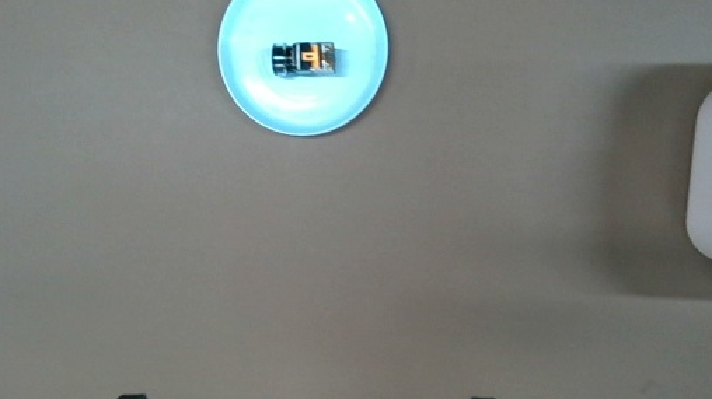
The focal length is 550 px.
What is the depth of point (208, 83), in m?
0.615
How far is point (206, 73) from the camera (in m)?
0.613
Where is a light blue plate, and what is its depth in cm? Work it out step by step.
Location: (297, 2)
Edge pixels: (219, 48), (387, 48)
Apparent span = 387 - 219 = 168 px
Actual span ≈ 18.4 cm
Distance = focal length * actual span / apparent span = 550 * 18.4 / 168 = 60.2 cm
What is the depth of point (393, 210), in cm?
61.9
